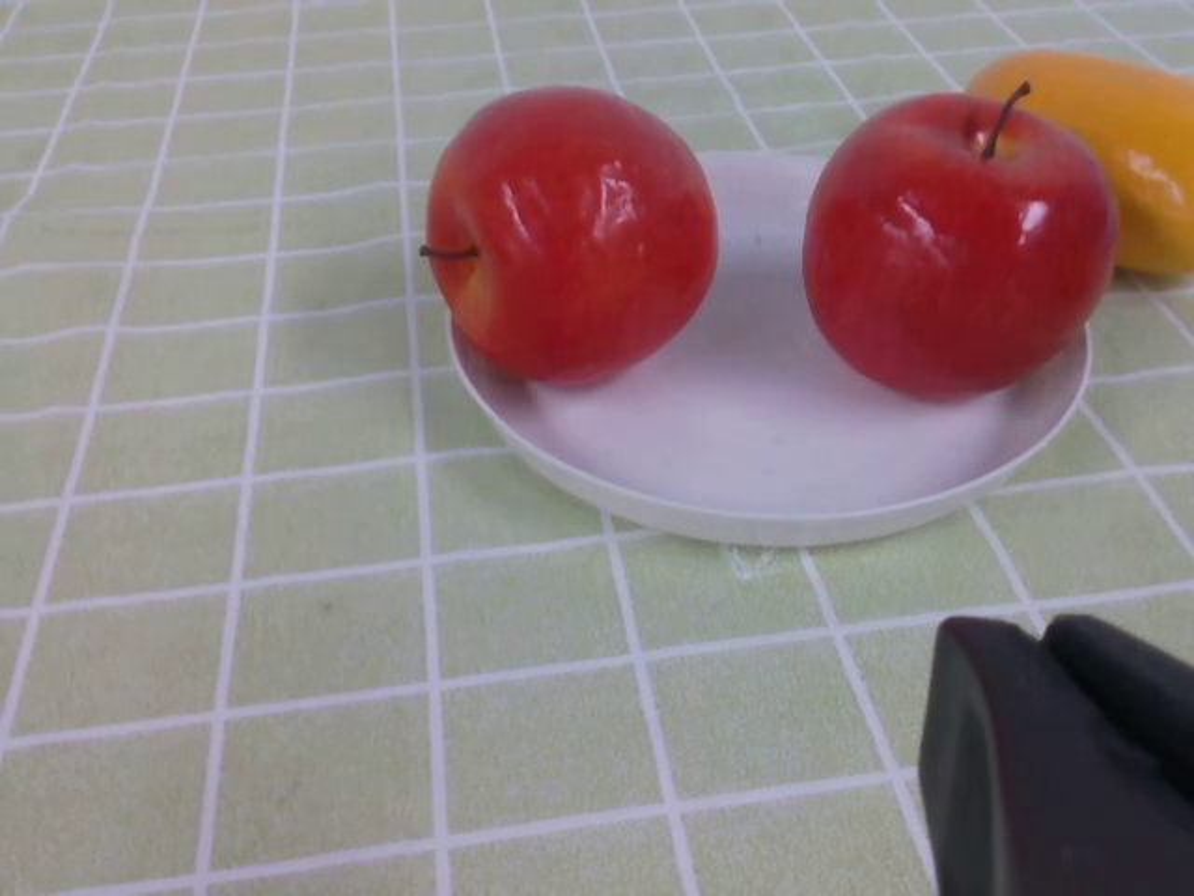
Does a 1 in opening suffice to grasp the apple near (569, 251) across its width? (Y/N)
N

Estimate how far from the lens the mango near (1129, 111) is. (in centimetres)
The distance between the lens and the mango near (1129, 111) is 36.3 cm.

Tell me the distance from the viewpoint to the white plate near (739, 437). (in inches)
In this image, the depth of the white plate near (739, 437) is roughly 12.5 in.

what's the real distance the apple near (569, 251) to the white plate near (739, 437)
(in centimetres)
The straight-line distance between the apple near (569, 251) and the white plate near (739, 437) is 7.6 cm.

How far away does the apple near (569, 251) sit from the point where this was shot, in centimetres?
Looking through the camera, the apple near (569, 251) is about 28.2 cm away.

